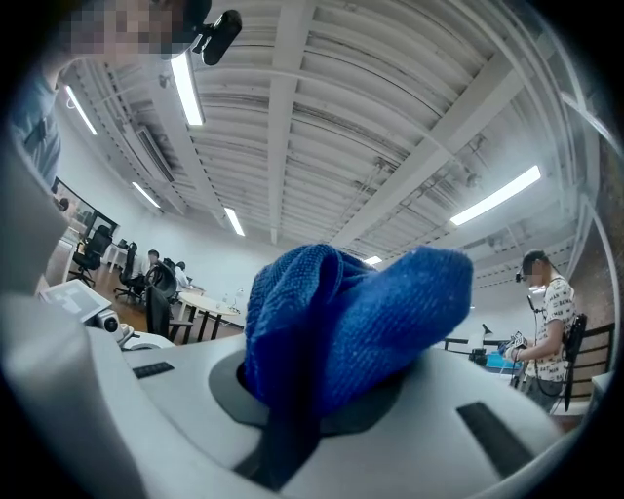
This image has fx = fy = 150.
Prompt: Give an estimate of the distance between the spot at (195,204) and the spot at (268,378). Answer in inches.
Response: About 190.0 in, straight-line.

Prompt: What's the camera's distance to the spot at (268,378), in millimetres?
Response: Looks like 68 mm.

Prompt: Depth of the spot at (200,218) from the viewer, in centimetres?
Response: I'd estimate 355.3 cm.

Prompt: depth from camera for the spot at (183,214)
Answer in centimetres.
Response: Approximately 344.7 cm.

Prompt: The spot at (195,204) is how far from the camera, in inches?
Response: It's roughly 134.3 in from the lens.

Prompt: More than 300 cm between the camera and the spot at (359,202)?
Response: No

